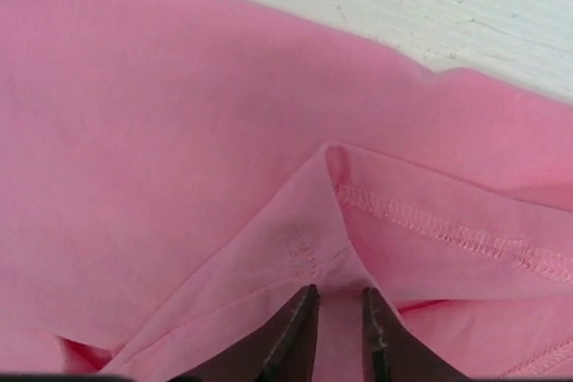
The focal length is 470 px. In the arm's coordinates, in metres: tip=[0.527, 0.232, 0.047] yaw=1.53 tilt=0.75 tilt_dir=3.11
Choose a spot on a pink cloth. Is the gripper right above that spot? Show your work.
Pink cloth: at (194, 151)
Spot straight below the gripper: (340, 286)
Error right in the image ≈ -0.051 m
Error up in the image ≈ 0.046 m
Image right, in the arm's axes = (cos(yaw), sin(yaw)) = (cos(1.53), sin(1.53)) = (0.041, 0.999)
Image up, in the arm's axes = (-sin(yaw), cos(yaw)) = (-0.999, 0.041)
Move = error right × image right + error up × image up = -0.051 × (0.041, 0.999) + 0.046 × (-0.999, 0.041) = (-0.048, -0.049) m
New position = tip + move = (0.527, 0.232) + (-0.048, -0.049) = (0.479, 0.183) m
Length of the move = √((-0.048)² + (-0.049)²) = 0.069 m
Lined up (within 0.02 m)? 0.069 ≥ 0.02, so no
